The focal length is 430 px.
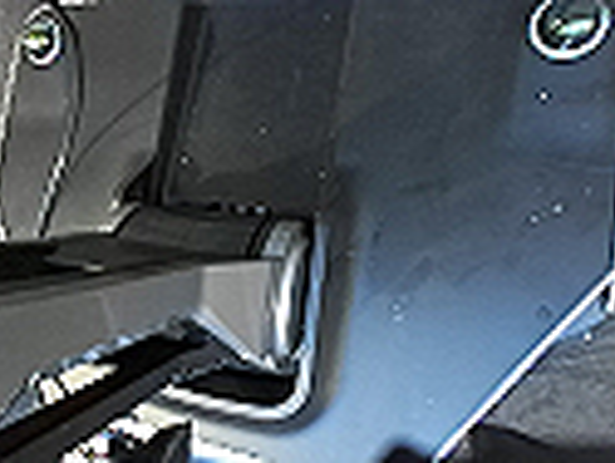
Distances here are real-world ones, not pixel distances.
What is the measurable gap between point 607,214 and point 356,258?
0.646ft

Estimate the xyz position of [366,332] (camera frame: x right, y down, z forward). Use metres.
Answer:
(0.052, 0.090, 0.390)

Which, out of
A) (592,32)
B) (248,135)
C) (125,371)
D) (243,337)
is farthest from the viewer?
(248,135)

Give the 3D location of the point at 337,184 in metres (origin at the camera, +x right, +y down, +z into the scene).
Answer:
(0.027, -0.044, 0.408)

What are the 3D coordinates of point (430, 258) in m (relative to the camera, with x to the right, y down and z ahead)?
(0.106, 0.024, 0.385)

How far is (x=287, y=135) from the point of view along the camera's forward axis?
1.491 feet

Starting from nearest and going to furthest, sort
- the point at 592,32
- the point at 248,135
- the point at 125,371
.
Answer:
1. the point at 125,371
2. the point at 592,32
3. the point at 248,135

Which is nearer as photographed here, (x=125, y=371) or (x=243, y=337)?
(x=125, y=371)

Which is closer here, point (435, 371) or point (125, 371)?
point (125, 371)

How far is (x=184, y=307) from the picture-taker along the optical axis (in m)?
0.228

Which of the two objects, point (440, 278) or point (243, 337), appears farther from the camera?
point (440, 278)

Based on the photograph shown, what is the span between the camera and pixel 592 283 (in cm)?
35.9

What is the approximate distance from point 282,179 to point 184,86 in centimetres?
16.3

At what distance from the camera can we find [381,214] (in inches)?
15.63

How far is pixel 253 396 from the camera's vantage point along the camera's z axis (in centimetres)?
40.2

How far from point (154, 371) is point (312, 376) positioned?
0.188 metres

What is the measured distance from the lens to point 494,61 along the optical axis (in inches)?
15.28

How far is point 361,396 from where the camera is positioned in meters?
0.386

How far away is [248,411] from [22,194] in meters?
0.371

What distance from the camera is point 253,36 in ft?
1.597

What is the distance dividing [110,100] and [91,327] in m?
0.389

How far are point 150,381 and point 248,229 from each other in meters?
0.152

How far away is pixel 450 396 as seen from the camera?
0.373 meters
